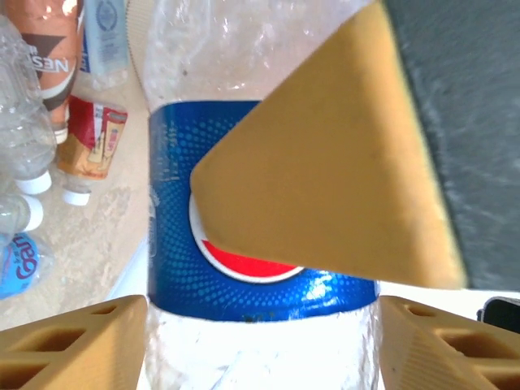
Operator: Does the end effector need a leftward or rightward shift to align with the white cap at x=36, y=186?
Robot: Left.
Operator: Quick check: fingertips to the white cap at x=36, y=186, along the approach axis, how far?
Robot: 22.3 cm.
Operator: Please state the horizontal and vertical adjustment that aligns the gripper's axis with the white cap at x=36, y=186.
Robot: Left by 23.1 cm / down by 6.8 cm.
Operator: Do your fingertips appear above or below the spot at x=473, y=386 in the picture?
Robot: Above.
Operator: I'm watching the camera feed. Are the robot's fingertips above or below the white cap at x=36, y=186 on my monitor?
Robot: Below.
